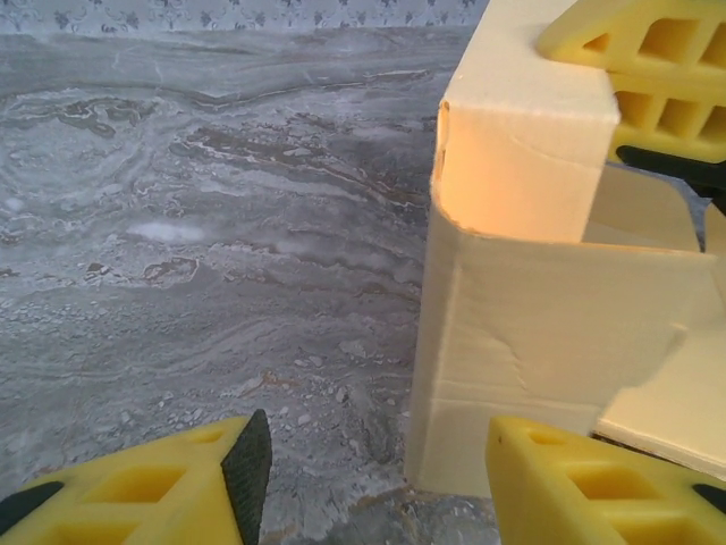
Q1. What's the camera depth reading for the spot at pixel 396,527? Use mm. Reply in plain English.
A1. Looks like 132 mm.

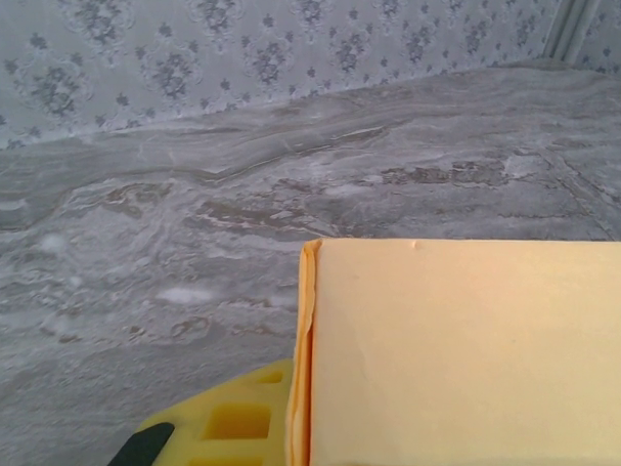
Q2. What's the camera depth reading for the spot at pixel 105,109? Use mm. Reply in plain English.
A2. Looks like 427 mm.

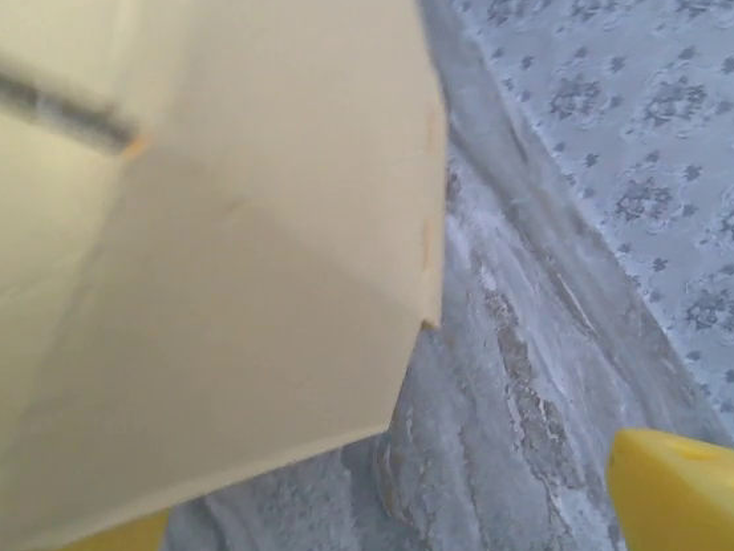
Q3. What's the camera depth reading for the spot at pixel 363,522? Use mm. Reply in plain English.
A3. Looks like 204 mm.

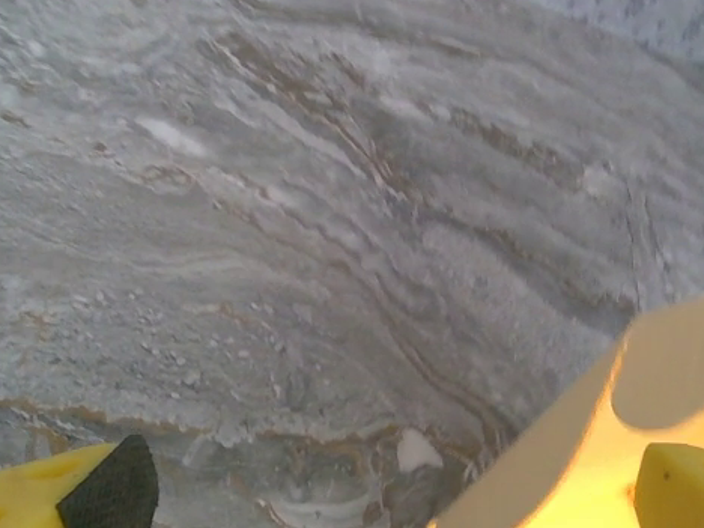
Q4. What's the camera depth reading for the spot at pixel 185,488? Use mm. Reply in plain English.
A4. Looks like 201 mm.

